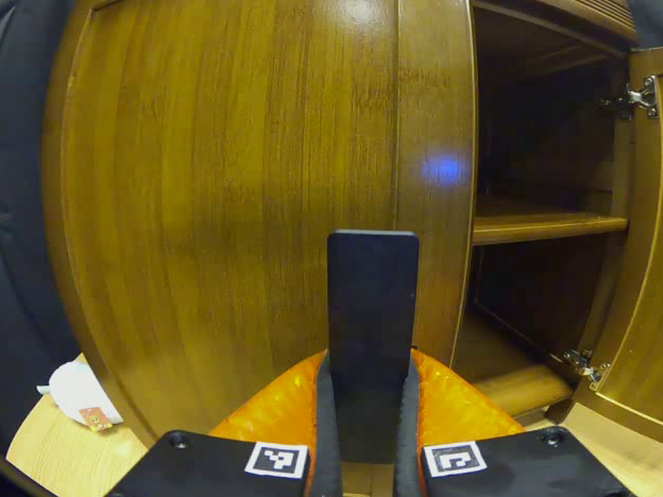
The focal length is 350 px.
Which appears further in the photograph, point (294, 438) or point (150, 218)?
point (150, 218)

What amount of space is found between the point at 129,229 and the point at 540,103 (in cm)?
53.7

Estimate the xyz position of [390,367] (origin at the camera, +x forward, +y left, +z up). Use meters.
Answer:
(0.110, -0.019, -0.048)

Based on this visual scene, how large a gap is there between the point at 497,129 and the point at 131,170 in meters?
0.577

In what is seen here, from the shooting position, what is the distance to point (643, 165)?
0.231 m

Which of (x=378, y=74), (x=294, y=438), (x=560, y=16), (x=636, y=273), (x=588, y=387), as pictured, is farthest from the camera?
(x=588, y=387)

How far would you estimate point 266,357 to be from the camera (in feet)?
0.576

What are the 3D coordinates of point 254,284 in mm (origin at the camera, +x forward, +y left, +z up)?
(162, 37, -20)

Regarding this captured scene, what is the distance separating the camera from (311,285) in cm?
16.0

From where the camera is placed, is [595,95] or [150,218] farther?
[595,95]

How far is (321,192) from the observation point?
0.481 ft

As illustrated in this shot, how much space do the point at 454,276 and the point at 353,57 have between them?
11.9cm

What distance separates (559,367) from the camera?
411 mm

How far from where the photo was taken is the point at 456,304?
146mm

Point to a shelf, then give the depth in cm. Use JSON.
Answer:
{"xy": [547, 223], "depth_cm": 27.9}

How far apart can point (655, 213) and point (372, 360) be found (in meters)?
0.340

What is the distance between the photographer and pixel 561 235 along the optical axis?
0.887 ft

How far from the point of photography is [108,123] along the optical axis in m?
0.143
